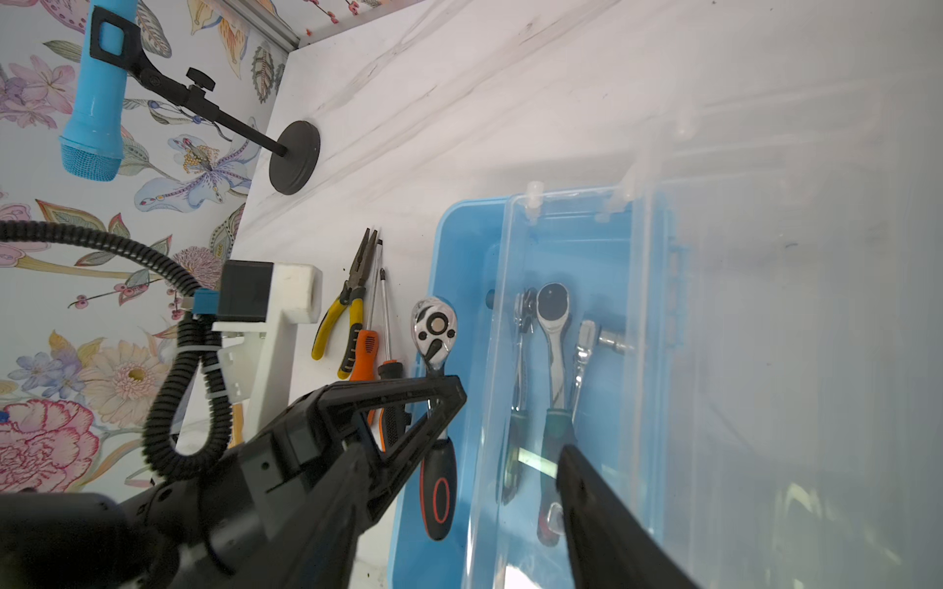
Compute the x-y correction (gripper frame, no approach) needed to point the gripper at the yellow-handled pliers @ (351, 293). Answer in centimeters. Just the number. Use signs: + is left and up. (+12.0, -10.0)
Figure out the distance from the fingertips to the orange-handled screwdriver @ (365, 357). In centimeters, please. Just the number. 27.5
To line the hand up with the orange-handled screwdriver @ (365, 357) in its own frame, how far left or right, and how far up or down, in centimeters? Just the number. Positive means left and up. (+9.6, -13.9)
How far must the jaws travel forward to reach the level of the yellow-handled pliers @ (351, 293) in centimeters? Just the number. 27.5
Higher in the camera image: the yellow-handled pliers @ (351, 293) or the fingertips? the yellow-handled pliers @ (351, 293)
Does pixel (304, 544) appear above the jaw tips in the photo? no
